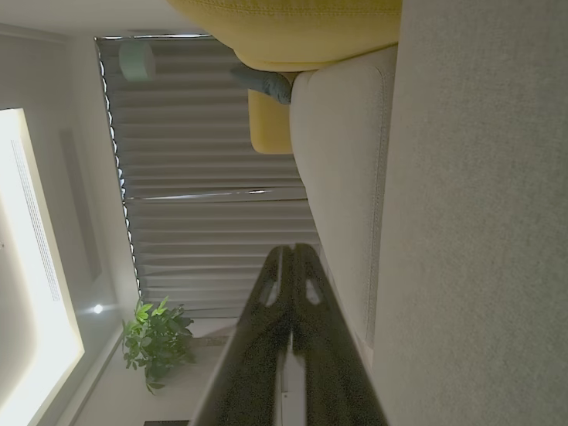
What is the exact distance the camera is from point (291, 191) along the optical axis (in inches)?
157.85

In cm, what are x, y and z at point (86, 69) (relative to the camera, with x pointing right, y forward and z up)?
(-182.8, 355.9, 132.8)

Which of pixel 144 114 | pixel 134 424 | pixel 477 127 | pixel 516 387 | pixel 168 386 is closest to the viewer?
pixel 516 387

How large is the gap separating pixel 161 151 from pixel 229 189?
770mm

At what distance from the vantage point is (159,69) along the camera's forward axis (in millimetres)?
3614

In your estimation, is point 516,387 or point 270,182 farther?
point 270,182

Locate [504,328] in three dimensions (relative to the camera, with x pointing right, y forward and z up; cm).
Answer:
(11.3, 19.0, -5.9)

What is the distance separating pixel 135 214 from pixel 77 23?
1.915 metres

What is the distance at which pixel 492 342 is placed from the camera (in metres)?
0.199

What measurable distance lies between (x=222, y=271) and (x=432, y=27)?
415.7 cm

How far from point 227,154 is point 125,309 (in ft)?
7.130

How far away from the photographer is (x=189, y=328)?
386.8 centimetres

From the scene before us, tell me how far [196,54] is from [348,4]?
342.1cm

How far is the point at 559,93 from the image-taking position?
0.153 metres

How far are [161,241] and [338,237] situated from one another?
3.659 meters

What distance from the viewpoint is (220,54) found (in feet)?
11.634

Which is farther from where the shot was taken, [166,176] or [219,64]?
[166,176]

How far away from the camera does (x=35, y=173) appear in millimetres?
2961

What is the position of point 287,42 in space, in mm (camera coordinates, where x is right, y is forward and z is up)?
(5, 621, 274)

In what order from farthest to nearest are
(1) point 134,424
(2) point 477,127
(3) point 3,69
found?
(1) point 134,424, (3) point 3,69, (2) point 477,127

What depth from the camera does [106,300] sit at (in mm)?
4103

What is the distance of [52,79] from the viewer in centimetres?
327.5

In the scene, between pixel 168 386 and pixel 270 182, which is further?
pixel 270 182
